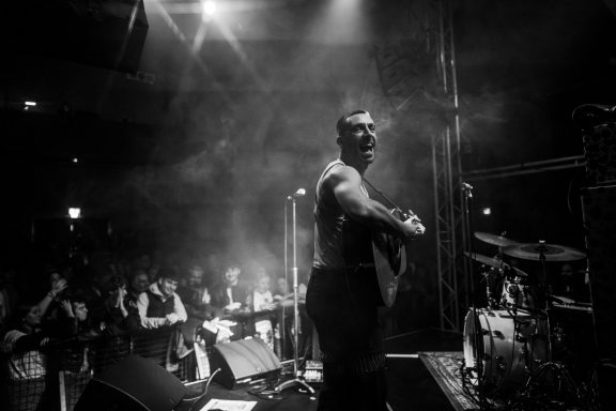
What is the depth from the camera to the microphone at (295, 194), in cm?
450.2
